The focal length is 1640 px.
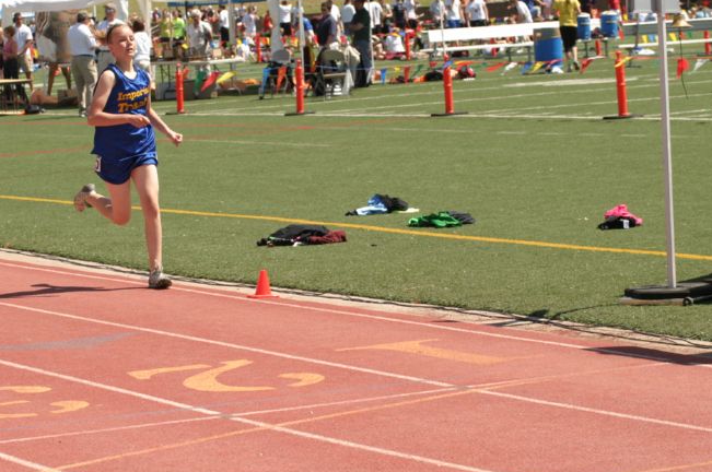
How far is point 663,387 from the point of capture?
28.5 feet

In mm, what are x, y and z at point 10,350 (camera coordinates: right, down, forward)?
(-2204, 729, 10448)

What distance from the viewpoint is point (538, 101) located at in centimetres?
3131

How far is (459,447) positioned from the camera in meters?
7.48

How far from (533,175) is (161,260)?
7.04 metres

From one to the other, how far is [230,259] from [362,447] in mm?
6690

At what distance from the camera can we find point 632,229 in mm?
14376

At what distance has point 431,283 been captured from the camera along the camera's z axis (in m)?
12.4

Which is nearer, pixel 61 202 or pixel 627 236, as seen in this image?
pixel 627 236

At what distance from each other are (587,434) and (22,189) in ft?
46.8

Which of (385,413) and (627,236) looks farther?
(627,236)

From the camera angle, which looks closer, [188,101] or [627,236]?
[627,236]

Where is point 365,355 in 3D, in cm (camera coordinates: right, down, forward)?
(6, 72, 987)

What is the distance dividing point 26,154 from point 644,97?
1130cm

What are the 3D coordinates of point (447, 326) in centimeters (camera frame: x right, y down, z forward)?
(61, 60, 1086)

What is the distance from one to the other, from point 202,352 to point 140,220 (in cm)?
722

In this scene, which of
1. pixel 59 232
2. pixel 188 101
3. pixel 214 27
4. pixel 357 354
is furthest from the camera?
pixel 214 27

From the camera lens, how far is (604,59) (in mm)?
44130

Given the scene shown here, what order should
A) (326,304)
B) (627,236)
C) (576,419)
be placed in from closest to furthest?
(576,419), (326,304), (627,236)

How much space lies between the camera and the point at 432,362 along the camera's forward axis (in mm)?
9630

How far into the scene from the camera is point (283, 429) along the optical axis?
7944mm

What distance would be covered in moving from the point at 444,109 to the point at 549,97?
2686 millimetres

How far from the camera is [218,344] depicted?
34.3 feet
